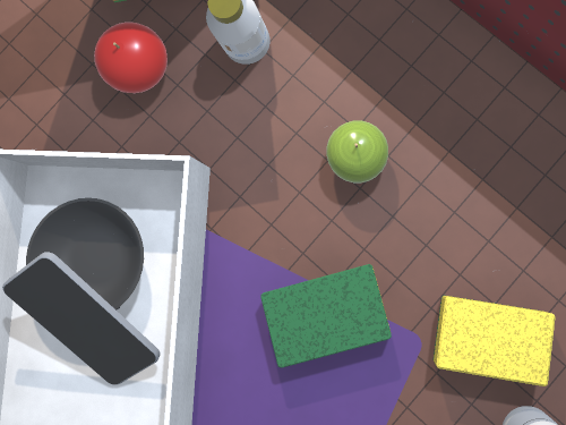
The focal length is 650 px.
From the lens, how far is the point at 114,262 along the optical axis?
0.682 metres

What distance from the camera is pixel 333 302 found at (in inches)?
24.61

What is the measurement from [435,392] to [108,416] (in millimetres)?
325

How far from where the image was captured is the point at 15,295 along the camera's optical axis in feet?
2.070

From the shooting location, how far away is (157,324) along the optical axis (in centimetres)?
67.7

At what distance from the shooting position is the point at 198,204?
0.650 m

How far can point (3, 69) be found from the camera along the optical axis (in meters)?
0.729

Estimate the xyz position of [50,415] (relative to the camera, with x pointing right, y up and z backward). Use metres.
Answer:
(-0.232, -0.202, -0.685)

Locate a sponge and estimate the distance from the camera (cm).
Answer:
(494, 340), 59.2 cm

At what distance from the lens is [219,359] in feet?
2.192

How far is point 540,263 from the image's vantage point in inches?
24.79

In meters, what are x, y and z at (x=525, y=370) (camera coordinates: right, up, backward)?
(0.221, -0.143, -0.586)
